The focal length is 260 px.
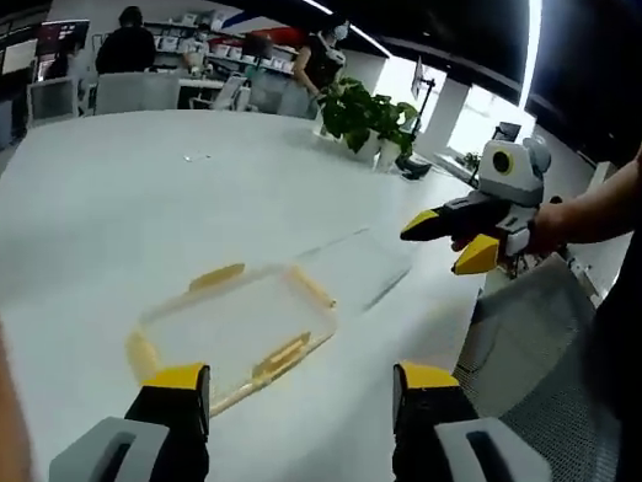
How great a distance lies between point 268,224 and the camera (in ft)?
1.23

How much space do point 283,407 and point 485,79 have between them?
6.44m

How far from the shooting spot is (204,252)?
28.1cm

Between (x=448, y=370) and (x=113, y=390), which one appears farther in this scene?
(x=448, y=370)

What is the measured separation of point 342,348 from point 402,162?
98.3 centimetres

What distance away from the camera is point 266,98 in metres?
2.28

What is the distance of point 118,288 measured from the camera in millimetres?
195

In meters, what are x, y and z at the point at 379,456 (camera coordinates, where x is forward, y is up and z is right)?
(0.151, -0.171, 0.048)

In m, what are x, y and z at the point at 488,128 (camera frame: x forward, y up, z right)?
(4.413, 2.446, 3.663)

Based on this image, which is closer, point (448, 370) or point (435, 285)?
point (448, 370)

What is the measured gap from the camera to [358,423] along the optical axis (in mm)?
174

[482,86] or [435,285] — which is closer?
[435,285]

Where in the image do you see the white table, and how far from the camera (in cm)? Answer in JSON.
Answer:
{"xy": [112, 205], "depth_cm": 28.3}

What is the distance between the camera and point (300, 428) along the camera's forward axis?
0.16 meters

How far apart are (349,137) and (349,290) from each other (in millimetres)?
685

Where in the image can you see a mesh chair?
(542,353)

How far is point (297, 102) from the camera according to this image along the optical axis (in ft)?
5.13

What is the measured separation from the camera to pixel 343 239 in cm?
41.0

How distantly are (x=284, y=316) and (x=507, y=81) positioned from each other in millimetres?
5785
